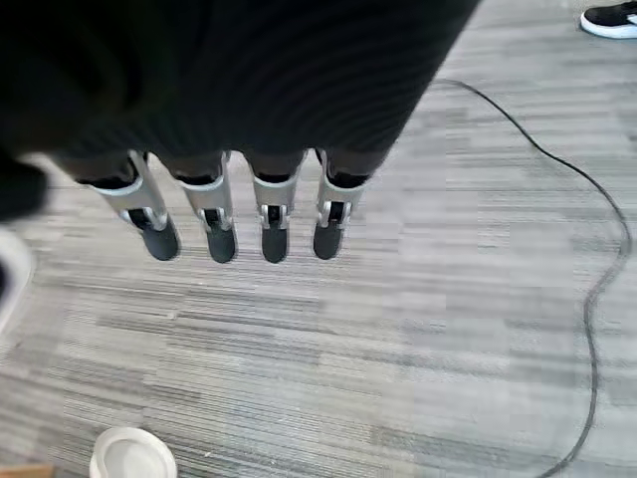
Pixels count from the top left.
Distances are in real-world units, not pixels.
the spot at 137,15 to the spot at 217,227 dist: 11.1 centimeters.
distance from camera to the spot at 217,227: 15.2 centimeters.
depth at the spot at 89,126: 5.8 centimeters.
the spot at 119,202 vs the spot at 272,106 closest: The spot at 272,106.
